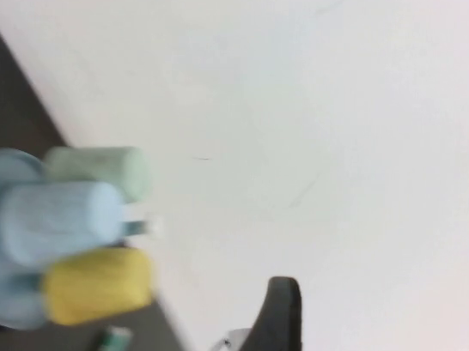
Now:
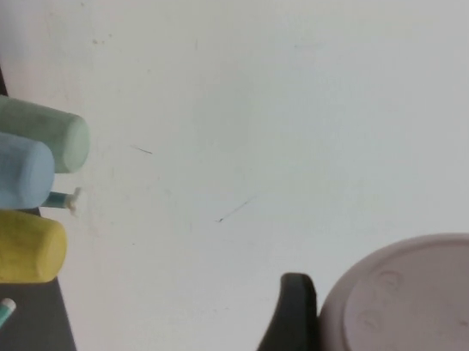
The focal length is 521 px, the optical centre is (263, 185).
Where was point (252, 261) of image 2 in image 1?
[329, 241]
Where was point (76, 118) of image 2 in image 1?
[129, 149]
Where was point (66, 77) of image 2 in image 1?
[113, 112]
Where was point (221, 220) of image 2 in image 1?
[289, 209]
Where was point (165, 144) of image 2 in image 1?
[218, 151]
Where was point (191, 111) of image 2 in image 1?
[234, 113]
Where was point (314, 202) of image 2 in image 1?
[376, 170]
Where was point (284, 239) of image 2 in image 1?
[356, 214]
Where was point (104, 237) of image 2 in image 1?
[186, 250]
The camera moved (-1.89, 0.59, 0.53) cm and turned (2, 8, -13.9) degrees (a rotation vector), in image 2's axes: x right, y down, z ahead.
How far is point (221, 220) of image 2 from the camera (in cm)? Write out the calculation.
Match in image 1: (289, 209)
Lens distortion: small
Corrected for the turn = (289, 209) rotated by (-2, -8, 13.9) degrees = (208, 224)
Disparity in x = 208 − 221 = -13 px
Pixels from centre = 208 − 263 = -55 px
Depth = (focal length × move right − pixels from centre × move ahead) / disparity = (521 × (-1.89) − (-55) × 0.53) / (-13) = (-984.69 − (-29.15)) / (-13) = -955.54 / (-13) = 73.5 cm
